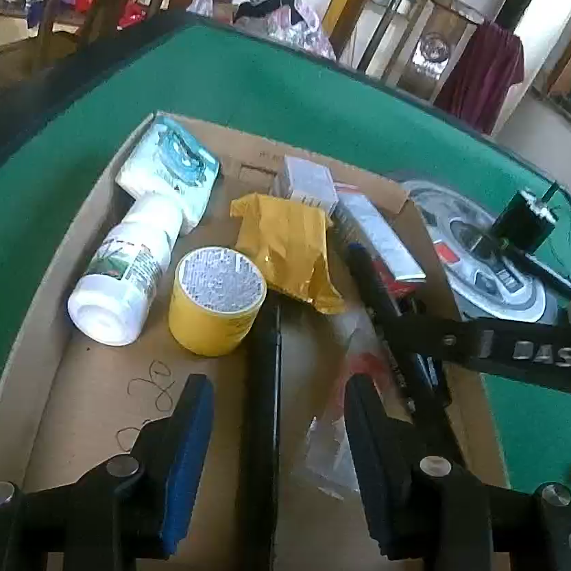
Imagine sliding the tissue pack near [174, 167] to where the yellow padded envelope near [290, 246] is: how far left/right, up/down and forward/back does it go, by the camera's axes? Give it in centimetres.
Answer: Right: 6.3 centimetres / down: 4.5 centimetres / back: 1.0 centimetres
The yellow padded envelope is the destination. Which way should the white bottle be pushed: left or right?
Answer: Right
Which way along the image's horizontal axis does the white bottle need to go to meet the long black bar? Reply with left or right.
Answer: Right
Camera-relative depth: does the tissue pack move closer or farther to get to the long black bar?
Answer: Closer
